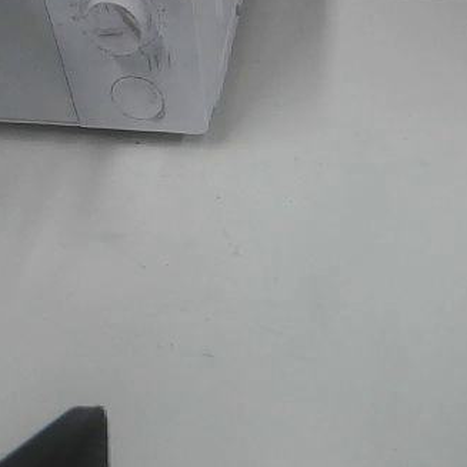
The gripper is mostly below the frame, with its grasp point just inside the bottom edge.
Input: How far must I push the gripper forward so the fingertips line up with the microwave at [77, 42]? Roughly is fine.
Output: Still 389 millimetres.
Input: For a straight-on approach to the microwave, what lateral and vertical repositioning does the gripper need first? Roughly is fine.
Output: Slide 147 millimetres to the left and 46 millimetres up.
